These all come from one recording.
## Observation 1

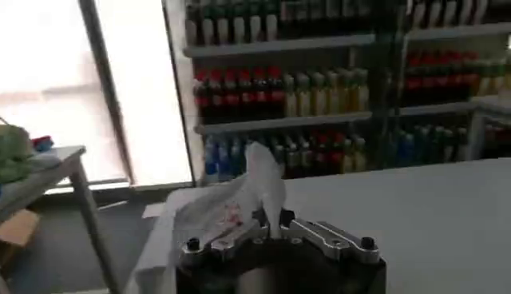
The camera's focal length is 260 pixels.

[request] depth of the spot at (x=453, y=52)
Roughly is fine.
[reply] The depth is 1.4 meters.
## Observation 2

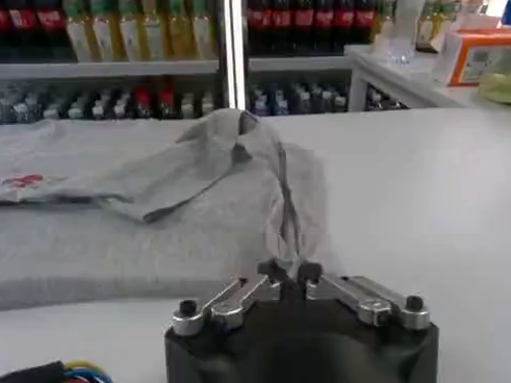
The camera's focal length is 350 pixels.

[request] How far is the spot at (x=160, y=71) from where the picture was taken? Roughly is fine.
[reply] I'd estimate 1.1 meters.
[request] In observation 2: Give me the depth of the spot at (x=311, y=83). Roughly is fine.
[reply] 1.2 meters.
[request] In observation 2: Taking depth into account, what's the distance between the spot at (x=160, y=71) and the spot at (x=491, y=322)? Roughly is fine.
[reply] ~1.1 meters
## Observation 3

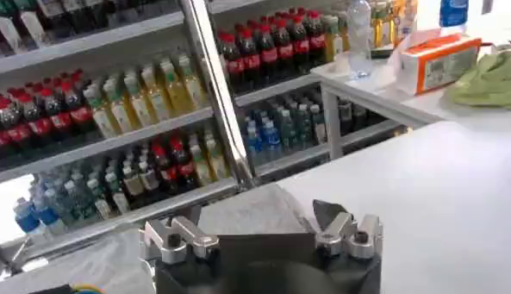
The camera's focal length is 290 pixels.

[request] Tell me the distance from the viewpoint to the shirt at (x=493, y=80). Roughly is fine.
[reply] The shirt at (x=493, y=80) sits about 0.5 meters away.
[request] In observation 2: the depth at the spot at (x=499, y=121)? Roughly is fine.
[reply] Looks like 0.4 meters.
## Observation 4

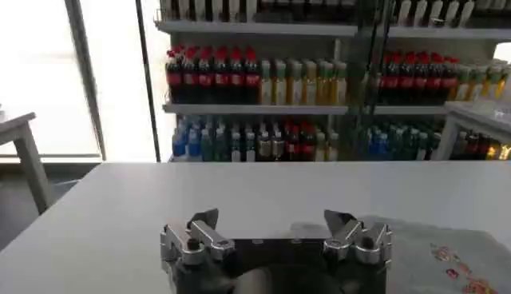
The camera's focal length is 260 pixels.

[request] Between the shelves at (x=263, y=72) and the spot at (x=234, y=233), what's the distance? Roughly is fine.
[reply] Roughly 1.0 meters in a straight line.
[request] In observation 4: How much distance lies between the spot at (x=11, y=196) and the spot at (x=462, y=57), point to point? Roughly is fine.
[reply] It's about 3.1 meters.
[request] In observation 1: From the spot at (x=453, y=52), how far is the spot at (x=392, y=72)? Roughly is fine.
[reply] roughly 0.5 meters
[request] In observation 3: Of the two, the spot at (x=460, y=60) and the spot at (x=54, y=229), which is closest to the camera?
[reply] That's the spot at (x=460, y=60).
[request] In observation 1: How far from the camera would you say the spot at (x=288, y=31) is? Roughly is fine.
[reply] Depth: 1.2 meters.
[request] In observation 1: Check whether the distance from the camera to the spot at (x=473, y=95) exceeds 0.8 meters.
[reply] Yes
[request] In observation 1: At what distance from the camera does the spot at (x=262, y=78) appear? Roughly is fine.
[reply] That's 1.3 meters.
